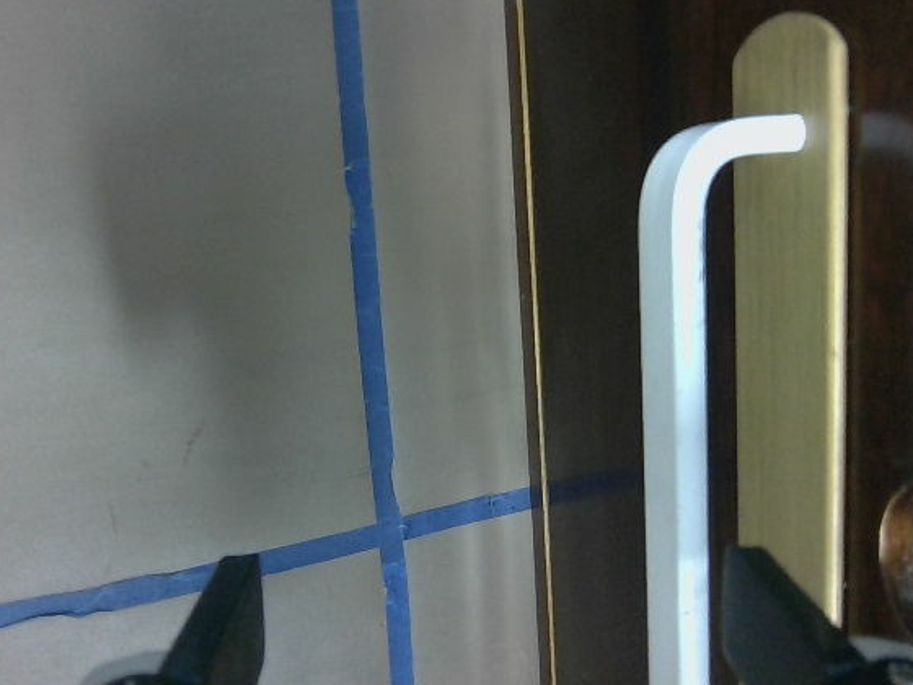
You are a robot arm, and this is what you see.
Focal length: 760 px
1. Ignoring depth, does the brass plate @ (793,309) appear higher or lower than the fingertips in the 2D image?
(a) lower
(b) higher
b
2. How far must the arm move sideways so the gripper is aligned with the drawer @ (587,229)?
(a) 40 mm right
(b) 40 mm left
a
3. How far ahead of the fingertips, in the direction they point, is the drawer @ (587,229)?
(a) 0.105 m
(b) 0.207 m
a
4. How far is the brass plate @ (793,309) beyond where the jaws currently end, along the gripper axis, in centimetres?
0.6 cm
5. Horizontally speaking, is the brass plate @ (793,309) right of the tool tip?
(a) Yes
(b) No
a
